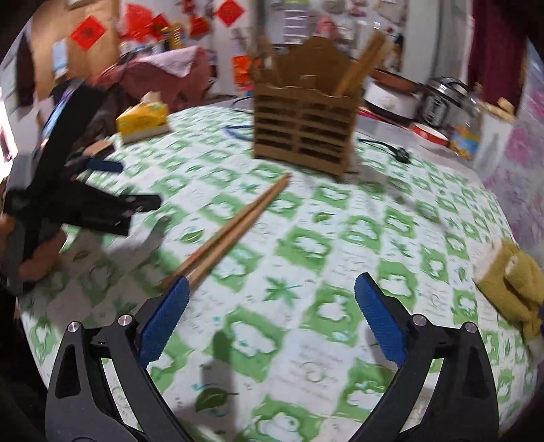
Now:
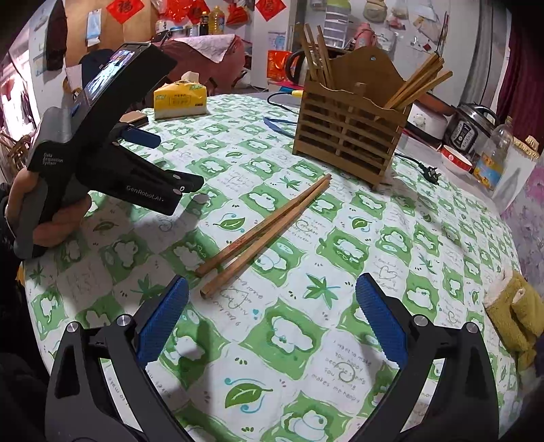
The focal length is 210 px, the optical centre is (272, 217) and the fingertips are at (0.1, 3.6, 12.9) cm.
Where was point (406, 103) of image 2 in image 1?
[354, 87]
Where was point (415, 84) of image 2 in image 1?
[360, 67]
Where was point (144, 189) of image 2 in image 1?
[102, 217]
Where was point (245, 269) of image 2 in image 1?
[204, 279]
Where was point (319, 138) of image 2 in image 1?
[276, 138]
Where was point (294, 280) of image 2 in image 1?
[252, 284]
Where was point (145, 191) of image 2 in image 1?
[102, 217]
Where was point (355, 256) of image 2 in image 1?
[317, 252]
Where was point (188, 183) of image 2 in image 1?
[144, 203]
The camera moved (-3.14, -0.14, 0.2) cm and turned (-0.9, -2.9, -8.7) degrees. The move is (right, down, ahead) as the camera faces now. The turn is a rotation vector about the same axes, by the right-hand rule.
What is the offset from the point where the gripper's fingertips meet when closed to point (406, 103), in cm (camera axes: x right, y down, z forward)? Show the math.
Same point in image 1: (354, 87)
Lens distortion: too large to triangulate
Depth by eye ≈ 18.4 cm
Right of the camera ≈ 16.0 cm
Down from the camera ≈ -13.6 cm
Offset = (right, down, depth) − fingertips = (16.0, -13.6, 18.4) − (0.1, 3.6, 12.9) = (15.9, -17.2, 5.5) cm
Would closing now pinch that exact spot? no
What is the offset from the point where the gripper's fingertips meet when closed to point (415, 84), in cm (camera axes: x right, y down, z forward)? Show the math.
Same point in image 1: (360, 67)
Lens distortion: too large to triangulate
Depth by eye ≈ 15.9 cm
Right of the camera ≈ 16.2 cm
Down from the camera ≈ -15.1 cm
Offset = (right, down, depth) − fingertips = (16.2, -15.1, 15.9) − (0.1, 3.6, 12.9) = (16.1, -18.7, 3.0) cm
Would closing now pinch that exact spot? no
